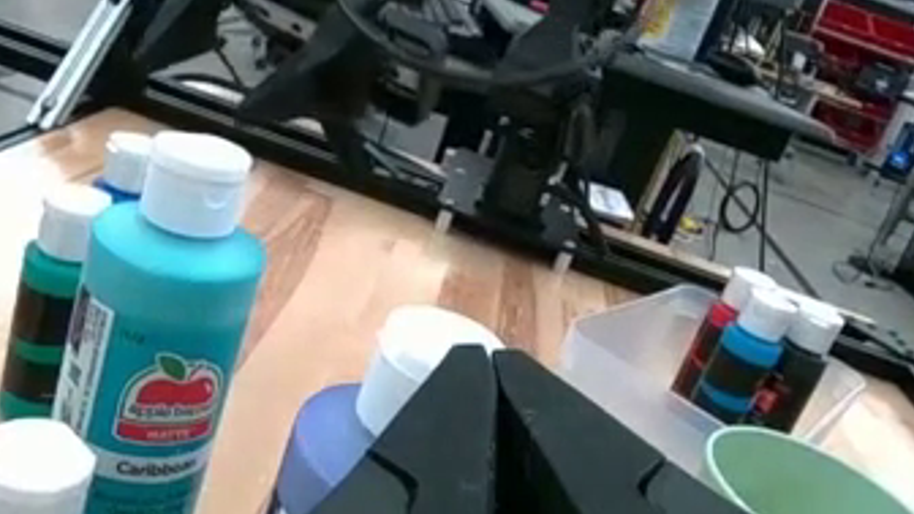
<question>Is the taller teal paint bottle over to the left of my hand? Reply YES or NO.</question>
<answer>YES</answer>
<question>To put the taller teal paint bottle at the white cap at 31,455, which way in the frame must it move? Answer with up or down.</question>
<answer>down</answer>
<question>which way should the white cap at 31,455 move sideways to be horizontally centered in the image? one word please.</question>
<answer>right</answer>
